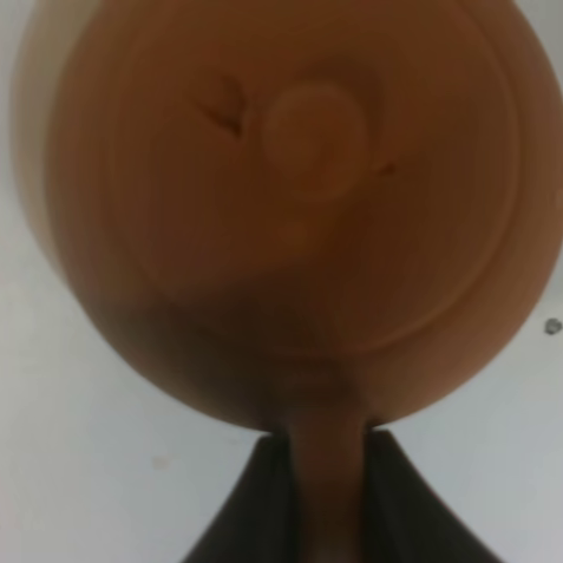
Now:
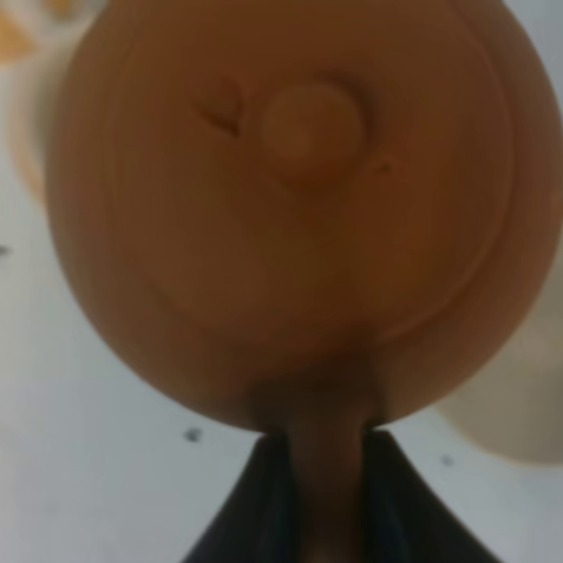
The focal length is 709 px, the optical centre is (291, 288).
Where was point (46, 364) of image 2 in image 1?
out of view
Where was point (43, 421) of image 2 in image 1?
out of view
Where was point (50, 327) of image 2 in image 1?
out of view
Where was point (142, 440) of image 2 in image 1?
out of view
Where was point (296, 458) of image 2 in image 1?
on the gripper
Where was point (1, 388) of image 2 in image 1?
out of view
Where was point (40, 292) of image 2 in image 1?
out of view
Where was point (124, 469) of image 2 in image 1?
out of view
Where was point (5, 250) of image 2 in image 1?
out of view
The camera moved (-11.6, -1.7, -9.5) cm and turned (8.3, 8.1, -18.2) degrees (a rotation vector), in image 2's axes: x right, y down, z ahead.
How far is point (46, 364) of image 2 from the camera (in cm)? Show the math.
In image 1: out of view, so can't triangulate
Depth by eye ≈ 25.5 cm
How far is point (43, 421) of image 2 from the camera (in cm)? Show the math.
In image 1: out of view, so can't triangulate
Depth by eye ≈ 25.8 cm
